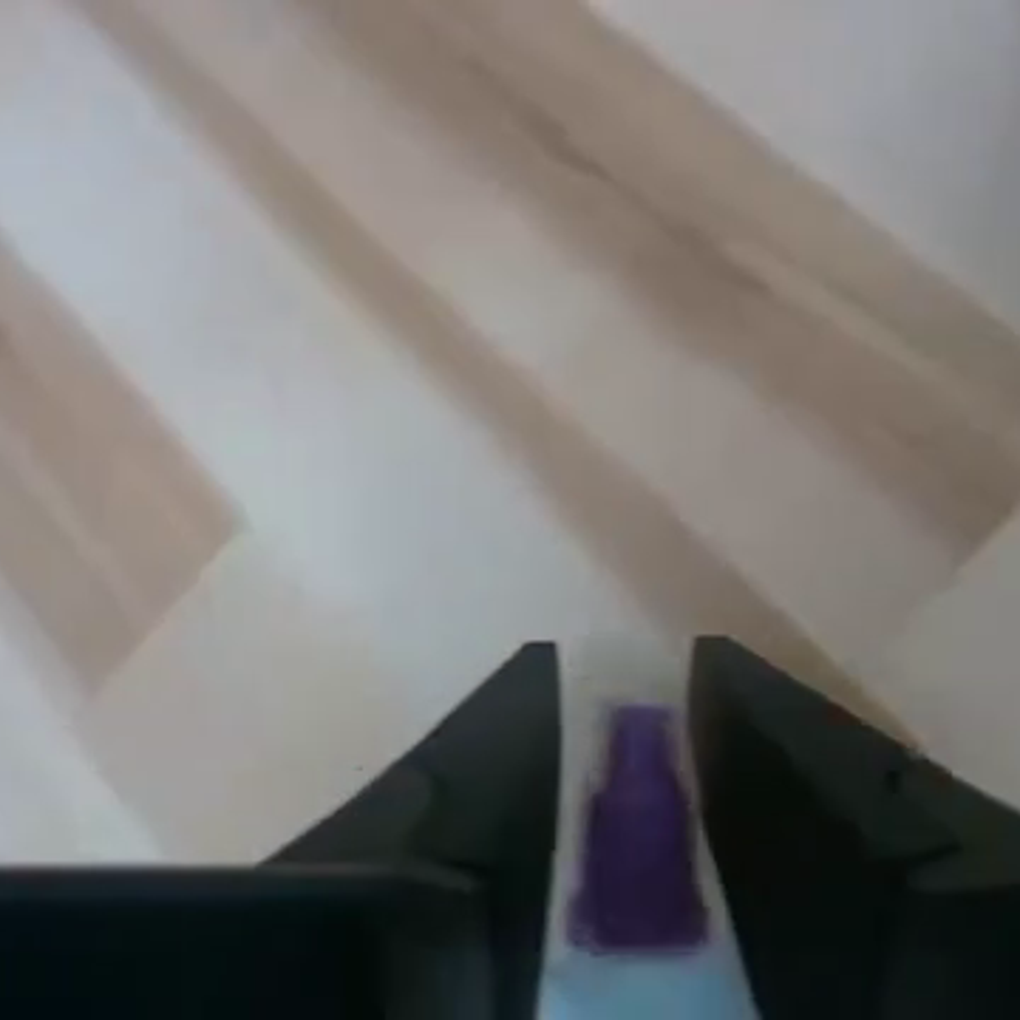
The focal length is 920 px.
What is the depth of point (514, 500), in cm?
12.5
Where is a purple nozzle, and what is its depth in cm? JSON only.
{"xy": [636, 910], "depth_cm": 10.4}
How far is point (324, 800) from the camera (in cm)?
12.8
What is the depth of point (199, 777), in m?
0.134
